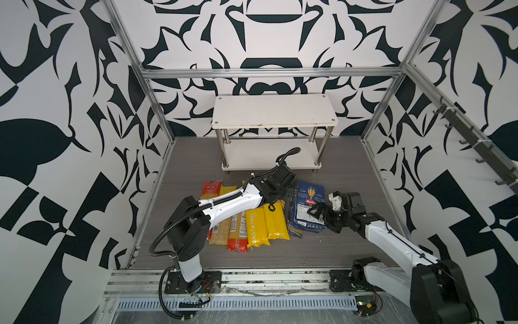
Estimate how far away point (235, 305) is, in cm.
70.9
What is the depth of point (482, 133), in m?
0.62
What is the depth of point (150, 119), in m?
1.07
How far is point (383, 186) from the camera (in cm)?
106.7
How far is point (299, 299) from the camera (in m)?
0.72
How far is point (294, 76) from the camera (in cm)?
99.1
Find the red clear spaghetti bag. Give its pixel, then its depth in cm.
(237, 241), 81.4 cm
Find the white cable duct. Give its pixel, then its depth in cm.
(290, 302), 71.5 cm
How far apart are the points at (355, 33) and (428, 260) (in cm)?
83.1
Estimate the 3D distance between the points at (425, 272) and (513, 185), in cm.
35.9
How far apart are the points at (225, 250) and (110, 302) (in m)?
0.42
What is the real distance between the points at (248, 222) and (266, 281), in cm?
22.3
